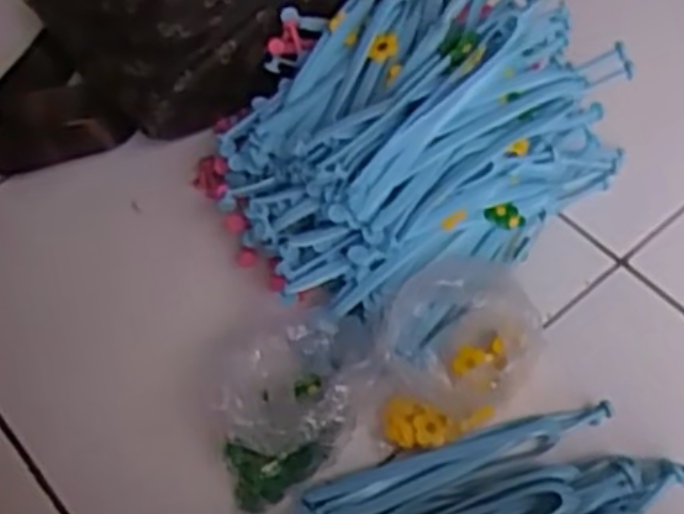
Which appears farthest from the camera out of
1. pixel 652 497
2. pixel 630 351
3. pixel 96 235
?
pixel 96 235

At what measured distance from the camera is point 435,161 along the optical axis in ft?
1.970

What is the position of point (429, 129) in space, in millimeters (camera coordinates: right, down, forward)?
(55, -80, 599)

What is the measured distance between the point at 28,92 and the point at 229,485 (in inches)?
14.60

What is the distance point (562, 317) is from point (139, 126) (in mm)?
345

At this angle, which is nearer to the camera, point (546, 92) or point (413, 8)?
point (546, 92)

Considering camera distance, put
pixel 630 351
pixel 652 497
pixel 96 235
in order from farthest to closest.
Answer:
pixel 96 235 → pixel 630 351 → pixel 652 497

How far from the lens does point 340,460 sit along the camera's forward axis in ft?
1.984

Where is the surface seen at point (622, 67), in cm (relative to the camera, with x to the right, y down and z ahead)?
(17.8, -12.0, 59.9)

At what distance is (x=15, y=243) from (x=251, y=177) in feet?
0.665

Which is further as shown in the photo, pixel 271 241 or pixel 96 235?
pixel 96 235

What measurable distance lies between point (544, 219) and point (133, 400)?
0.319 m

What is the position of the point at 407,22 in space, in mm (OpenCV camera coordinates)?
(46, -165, 672)

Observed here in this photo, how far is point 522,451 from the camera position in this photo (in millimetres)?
587

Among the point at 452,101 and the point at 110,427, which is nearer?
the point at 452,101

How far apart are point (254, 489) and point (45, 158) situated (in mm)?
324

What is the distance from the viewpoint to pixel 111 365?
69.9 cm

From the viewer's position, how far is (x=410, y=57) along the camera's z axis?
24.28 inches

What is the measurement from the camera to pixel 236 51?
712 millimetres

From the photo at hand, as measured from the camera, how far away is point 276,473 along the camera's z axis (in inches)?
22.86

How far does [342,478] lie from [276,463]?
0.144 feet

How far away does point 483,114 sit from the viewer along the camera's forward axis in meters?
0.600

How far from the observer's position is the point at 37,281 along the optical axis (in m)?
0.730
